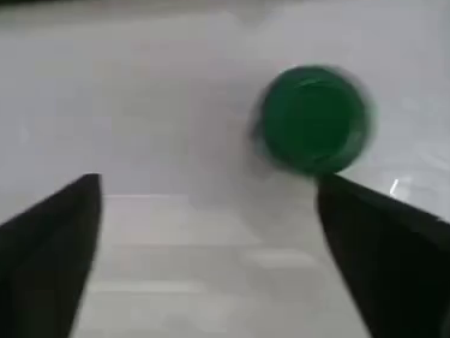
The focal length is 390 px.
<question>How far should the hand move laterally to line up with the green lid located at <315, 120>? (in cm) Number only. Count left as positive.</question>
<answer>-4.5</answer>
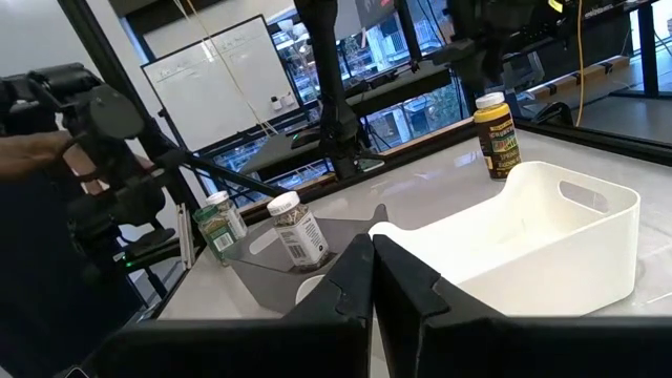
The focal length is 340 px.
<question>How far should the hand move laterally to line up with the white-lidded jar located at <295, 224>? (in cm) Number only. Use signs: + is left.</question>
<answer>6.1</answer>
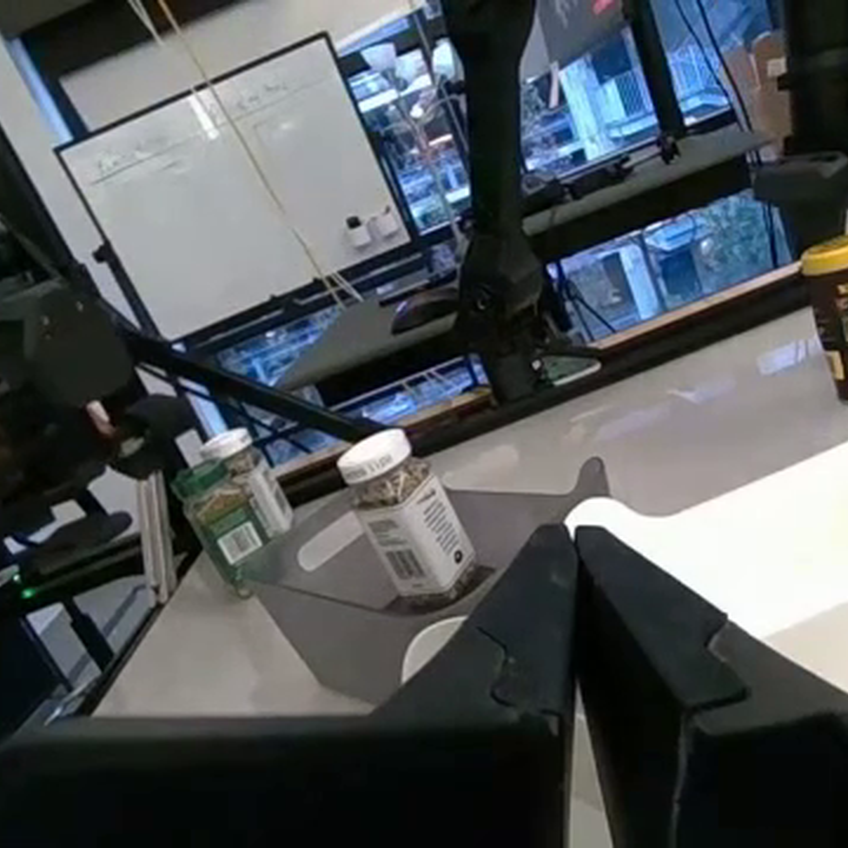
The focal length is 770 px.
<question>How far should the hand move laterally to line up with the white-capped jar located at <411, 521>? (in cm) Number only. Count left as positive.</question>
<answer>5.7</answer>
